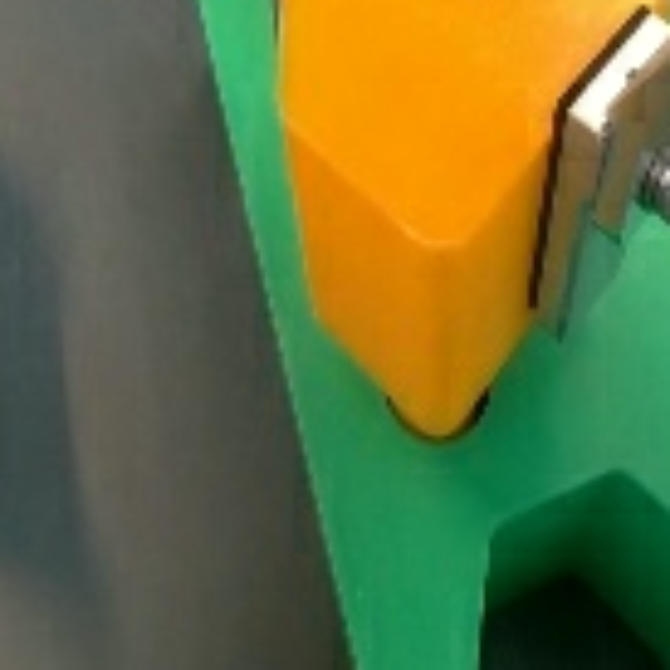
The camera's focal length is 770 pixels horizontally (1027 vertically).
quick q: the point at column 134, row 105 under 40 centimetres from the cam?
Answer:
Yes
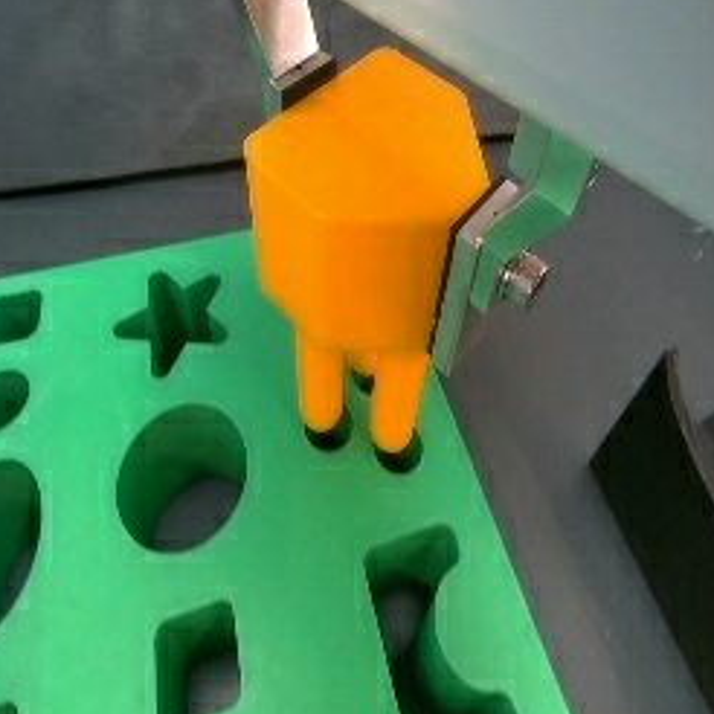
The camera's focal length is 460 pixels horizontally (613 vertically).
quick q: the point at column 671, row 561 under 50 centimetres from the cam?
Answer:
Yes
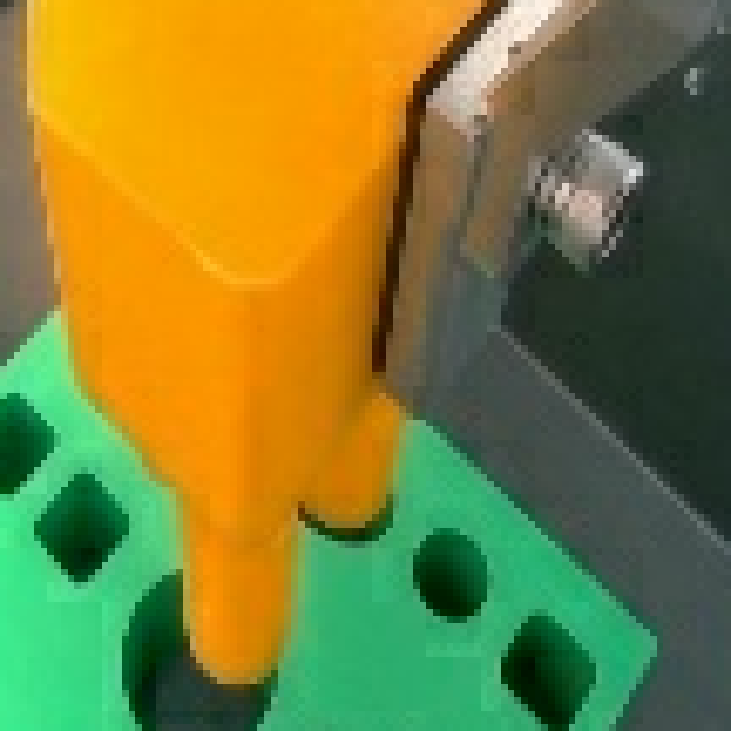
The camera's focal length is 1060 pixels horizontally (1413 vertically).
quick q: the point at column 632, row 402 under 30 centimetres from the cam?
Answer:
No
